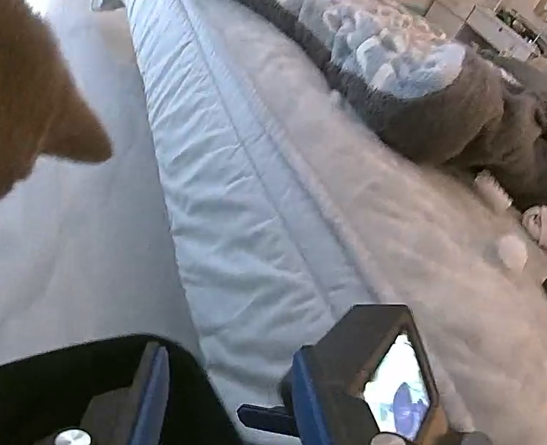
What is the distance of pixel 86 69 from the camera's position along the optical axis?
1118 mm

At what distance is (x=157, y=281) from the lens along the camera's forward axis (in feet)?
2.517

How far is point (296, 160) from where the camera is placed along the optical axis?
429 millimetres

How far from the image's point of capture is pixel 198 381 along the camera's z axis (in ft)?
1.237

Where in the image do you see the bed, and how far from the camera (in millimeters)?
[308, 196], 410 millimeters

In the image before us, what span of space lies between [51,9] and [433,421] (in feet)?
5.230

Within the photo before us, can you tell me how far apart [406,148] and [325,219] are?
169 millimetres

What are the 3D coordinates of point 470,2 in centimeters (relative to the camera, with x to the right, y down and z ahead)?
(114.8, -125.2, 219.7)

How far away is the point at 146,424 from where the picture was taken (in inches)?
3.25

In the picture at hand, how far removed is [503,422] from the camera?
0.275 meters

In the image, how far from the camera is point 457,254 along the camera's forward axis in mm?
393

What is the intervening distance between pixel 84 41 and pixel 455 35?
201.6 centimetres

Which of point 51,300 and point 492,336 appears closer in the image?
point 492,336

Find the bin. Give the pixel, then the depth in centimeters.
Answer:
(29, 404), 31.7 centimeters

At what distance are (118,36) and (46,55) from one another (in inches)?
53.97

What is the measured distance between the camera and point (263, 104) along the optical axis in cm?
48.7

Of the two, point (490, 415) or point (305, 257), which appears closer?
point (490, 415)

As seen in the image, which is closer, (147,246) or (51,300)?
(51,300)

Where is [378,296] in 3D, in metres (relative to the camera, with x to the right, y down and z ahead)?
(0.080, 0.055, 0.336)
